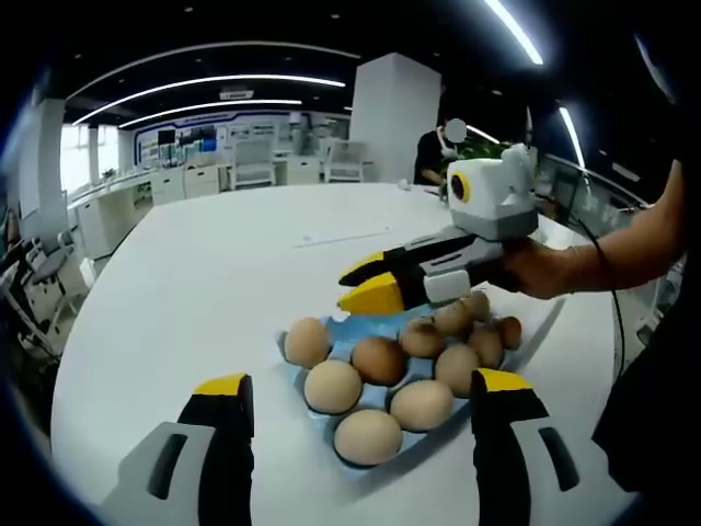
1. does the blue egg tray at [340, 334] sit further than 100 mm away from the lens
yes
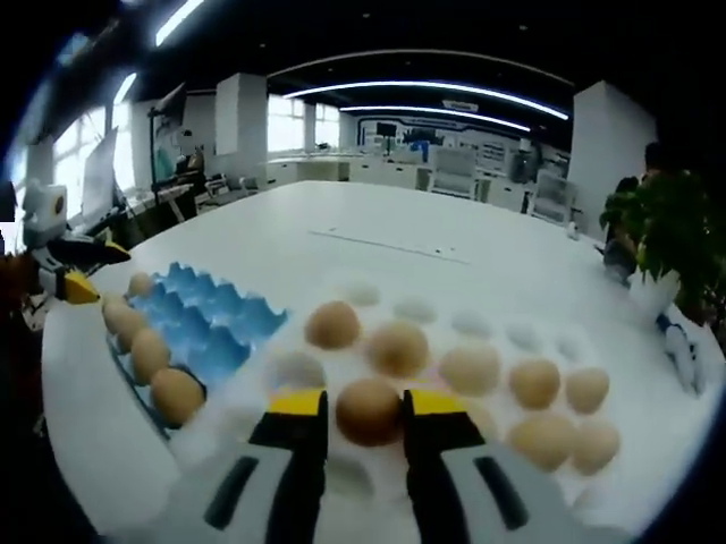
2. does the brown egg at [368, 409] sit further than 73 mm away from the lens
yes
